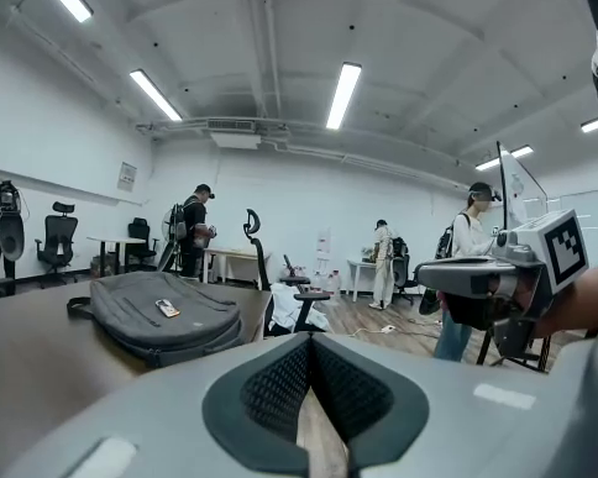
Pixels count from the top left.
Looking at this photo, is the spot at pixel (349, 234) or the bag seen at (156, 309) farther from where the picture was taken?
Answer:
spot at pixel (349, 234)
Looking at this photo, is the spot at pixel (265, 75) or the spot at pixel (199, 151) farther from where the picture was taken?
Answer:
spot at pixel (199, 151)
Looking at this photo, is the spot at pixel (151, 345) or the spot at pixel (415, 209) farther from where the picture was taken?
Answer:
spot at pixel (415, 209)
